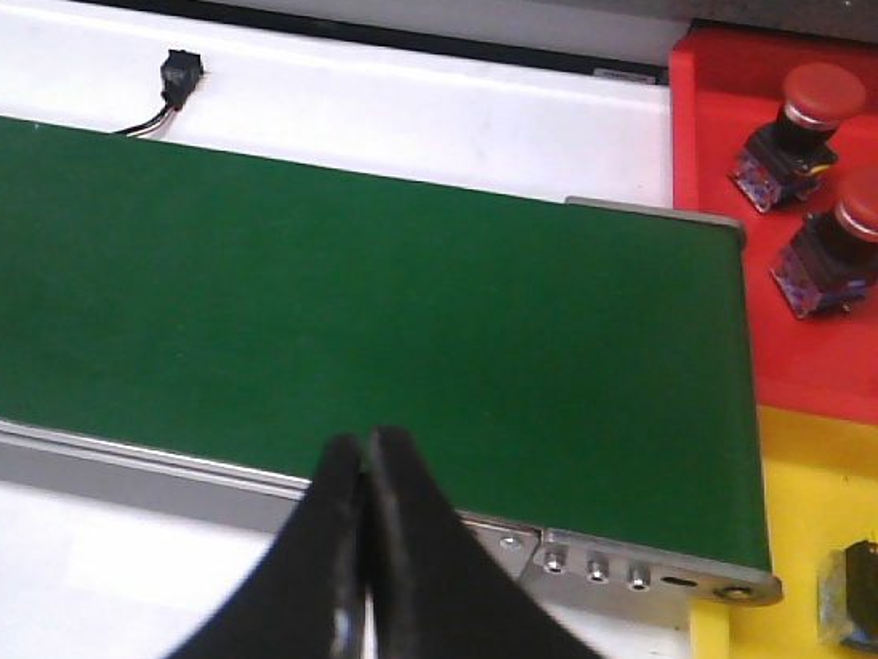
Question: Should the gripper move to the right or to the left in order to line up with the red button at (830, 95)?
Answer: Right

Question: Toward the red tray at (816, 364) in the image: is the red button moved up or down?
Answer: Down

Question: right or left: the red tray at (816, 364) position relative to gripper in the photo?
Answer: Right

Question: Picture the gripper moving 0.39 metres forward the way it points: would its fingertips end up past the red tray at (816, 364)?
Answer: Yes

